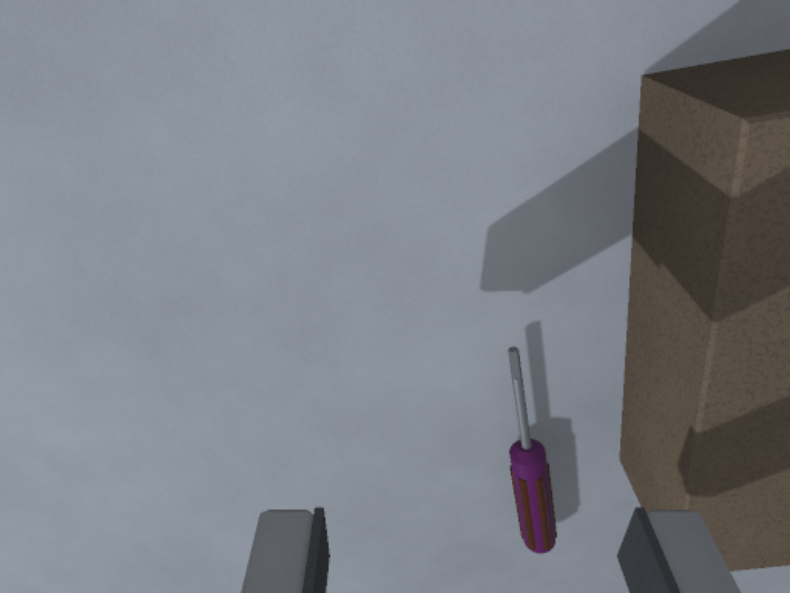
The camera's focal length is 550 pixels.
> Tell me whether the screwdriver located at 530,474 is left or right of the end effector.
Right.
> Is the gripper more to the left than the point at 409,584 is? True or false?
False.
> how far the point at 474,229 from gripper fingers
~0.074 m.
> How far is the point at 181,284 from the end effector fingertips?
~0.100 m.
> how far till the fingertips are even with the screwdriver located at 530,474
~0.040 m.
